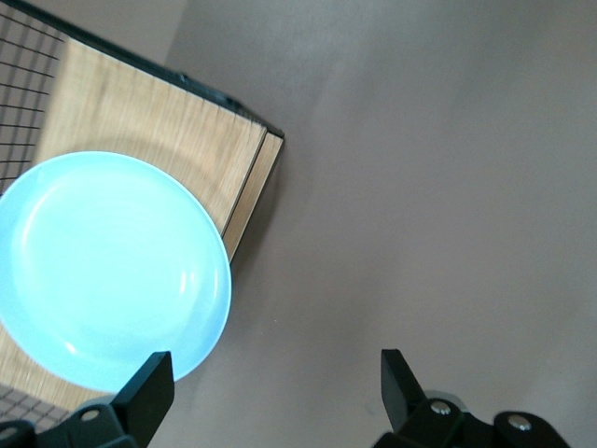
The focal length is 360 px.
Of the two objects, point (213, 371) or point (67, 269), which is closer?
point (67, 269)

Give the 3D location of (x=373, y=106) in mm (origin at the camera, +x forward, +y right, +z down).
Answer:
(401, 81, -132)

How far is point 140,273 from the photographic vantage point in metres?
0.274

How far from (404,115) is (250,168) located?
0.223 metres

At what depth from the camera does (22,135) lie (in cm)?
42.5

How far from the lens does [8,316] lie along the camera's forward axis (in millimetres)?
267

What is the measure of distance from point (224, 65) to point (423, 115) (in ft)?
0.746

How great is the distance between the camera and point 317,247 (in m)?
0.436

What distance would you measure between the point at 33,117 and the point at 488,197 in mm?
539

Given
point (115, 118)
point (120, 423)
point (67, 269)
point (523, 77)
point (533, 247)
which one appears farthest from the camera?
point (533, 247)

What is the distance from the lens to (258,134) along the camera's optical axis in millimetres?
253

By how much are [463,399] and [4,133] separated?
25.91 inches

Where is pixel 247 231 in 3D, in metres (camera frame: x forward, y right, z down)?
(0.434, -0.064, 0.007)

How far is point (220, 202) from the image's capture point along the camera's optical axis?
0.860 feet

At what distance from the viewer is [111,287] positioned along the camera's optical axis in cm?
27.7

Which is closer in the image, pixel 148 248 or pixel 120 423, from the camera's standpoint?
pixel 120 423

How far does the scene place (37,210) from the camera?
261 millimetres

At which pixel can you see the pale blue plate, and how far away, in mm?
(113, 271), 274 mm
